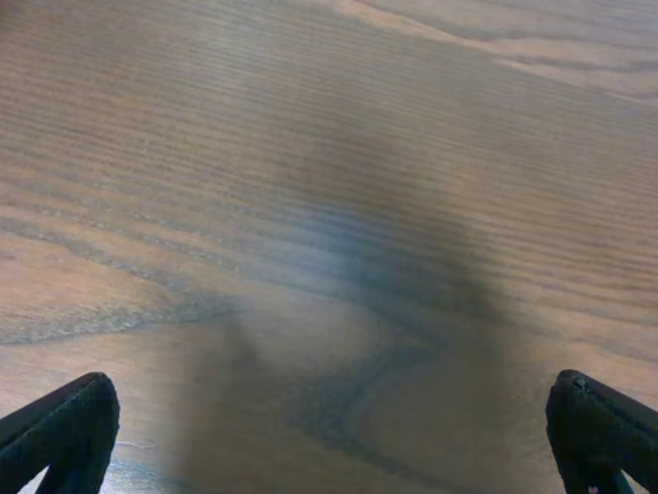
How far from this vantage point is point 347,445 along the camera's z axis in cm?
16.2

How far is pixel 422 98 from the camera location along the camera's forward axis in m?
0.240

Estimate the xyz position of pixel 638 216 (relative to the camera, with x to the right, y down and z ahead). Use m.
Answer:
(0.165, -0.017, 0.236)

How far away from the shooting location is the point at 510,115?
0.814 ft

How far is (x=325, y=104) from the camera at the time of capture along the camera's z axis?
0.226 m

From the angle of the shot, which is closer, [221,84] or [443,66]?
[221,84]

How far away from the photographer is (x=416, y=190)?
0.215 metres

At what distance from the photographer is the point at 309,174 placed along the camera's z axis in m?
0.207

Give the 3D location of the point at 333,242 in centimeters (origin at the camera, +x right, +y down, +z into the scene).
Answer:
(0.2, -0.2, 19.5)

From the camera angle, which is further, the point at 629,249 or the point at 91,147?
the point at 629,249

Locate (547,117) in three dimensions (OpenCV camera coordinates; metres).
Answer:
(0.125, -0.074, 0.253)

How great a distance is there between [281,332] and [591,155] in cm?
20.0

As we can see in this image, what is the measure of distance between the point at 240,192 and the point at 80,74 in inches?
3.77

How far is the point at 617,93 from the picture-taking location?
27.4 centimetres

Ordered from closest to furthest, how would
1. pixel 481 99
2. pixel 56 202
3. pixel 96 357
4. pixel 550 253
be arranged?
1. pixel 96 357
2. pixel 56 202
3. pixel 550 253
4. pixel 481 99

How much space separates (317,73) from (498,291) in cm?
14.2

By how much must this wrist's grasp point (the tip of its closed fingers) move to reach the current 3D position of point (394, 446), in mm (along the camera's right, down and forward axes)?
(25, 40, 71)

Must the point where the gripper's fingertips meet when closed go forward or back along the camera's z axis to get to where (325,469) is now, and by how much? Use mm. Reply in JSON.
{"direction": "forward", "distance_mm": 63}

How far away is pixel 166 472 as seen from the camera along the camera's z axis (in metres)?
0.148

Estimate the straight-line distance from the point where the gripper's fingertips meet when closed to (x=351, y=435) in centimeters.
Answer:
7.8

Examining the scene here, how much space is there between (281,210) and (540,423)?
13.9 centimetres

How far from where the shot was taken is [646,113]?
0.893ft

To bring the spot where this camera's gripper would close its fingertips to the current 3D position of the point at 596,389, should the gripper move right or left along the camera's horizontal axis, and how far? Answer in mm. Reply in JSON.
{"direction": "right", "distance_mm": 50}

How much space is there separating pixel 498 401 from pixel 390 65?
180 mm

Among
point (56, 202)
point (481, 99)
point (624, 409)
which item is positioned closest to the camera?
point (624, 409)

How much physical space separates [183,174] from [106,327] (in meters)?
0.071

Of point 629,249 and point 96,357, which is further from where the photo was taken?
point 629,249
